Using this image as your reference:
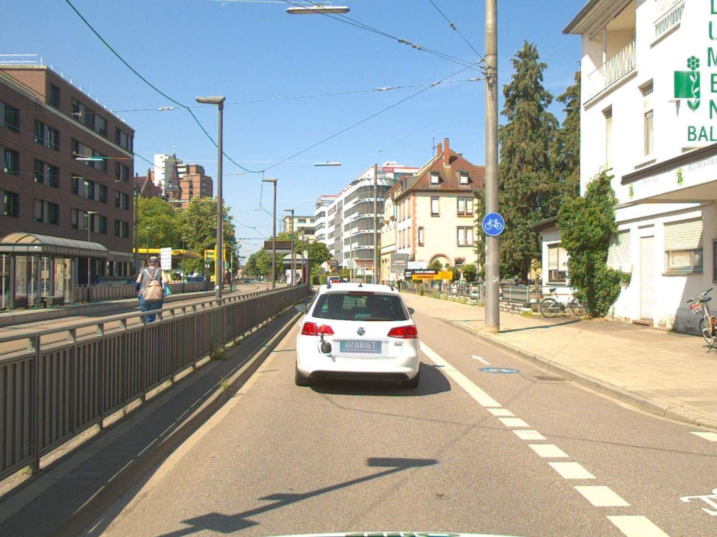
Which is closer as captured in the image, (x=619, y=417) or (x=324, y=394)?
(x=619, y=417)

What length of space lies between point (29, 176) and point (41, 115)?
209 inches

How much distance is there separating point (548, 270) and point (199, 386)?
23524 mm

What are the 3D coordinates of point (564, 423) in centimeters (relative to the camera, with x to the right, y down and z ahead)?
(222, 159, 777)

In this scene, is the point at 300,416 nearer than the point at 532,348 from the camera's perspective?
Yes

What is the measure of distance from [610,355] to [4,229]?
46717 millimetres

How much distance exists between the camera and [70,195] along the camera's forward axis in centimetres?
6260

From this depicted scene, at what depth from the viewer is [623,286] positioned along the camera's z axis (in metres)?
22.2

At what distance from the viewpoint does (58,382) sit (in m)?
5.48

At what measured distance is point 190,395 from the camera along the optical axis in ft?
29.3

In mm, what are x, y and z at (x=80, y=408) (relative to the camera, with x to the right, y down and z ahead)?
(-2259, 1089, 5916)

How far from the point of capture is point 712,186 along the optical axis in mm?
14395

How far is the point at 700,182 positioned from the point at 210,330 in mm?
9191

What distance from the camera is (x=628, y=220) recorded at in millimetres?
21699

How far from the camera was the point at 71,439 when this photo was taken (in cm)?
570

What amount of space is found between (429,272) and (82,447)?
66704 mm

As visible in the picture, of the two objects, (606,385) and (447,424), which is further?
(606,385)

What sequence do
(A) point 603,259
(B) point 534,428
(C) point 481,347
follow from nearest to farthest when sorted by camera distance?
(B) point 534,428, (C) point 481,347, (A) point 603,259

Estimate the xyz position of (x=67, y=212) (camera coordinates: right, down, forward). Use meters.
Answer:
(-24.81, -4.56, 61.98)

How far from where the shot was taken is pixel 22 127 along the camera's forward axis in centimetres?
5307

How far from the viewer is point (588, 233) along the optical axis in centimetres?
2439

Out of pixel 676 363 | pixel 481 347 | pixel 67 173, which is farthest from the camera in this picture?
pixel 67 173

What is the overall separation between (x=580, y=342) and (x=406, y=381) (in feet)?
29.9
